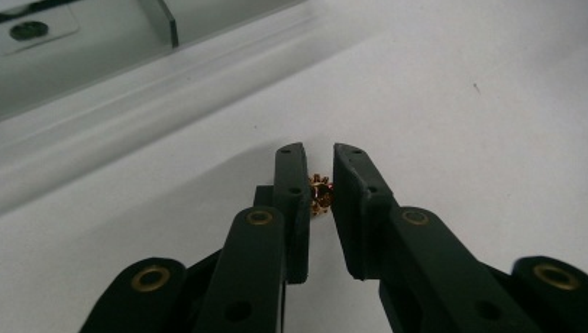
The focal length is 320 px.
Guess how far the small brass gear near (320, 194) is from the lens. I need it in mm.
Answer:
approximately 99 mm
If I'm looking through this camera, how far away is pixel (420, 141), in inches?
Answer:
approximately 5.2 in
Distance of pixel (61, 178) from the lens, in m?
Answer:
approximately 0.094 m
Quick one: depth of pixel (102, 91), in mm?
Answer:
approximately 100 mm
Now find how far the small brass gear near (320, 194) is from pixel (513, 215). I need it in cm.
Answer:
approximately 10.2 cm
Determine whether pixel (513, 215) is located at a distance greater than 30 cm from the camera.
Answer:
nope
